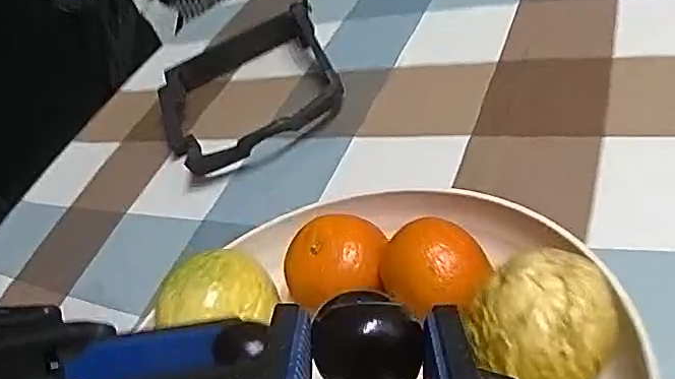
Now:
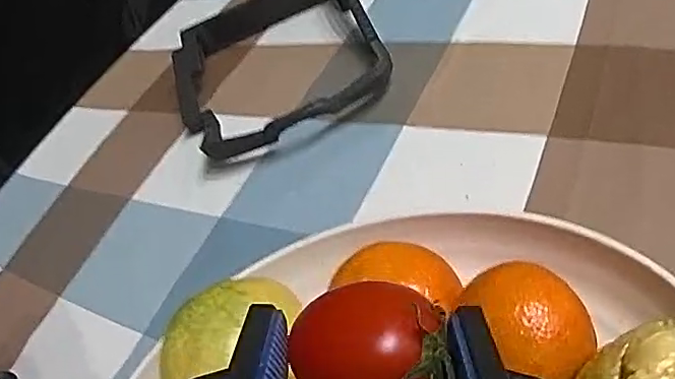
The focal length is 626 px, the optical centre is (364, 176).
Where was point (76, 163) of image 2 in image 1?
[77, 188]
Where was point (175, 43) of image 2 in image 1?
[159, 82]
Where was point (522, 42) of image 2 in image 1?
[453, 62]
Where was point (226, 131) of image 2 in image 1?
[205, 149]
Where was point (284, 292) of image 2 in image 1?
[252, 264]
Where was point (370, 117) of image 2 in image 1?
[326, 132]
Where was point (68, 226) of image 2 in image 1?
[71, 238]
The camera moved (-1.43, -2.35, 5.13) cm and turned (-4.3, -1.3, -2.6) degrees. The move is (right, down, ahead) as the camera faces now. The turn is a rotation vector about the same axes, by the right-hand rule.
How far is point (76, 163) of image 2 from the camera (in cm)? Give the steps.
Match in image 1: (77, 188)
Lens distortion: too large to triangulate
Depth ≈ 35.4 cm
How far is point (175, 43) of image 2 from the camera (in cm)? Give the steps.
Match in image 1: (159, 82)
Lens distortion: too large to triangulate
Depth ≈ 42.2 cm
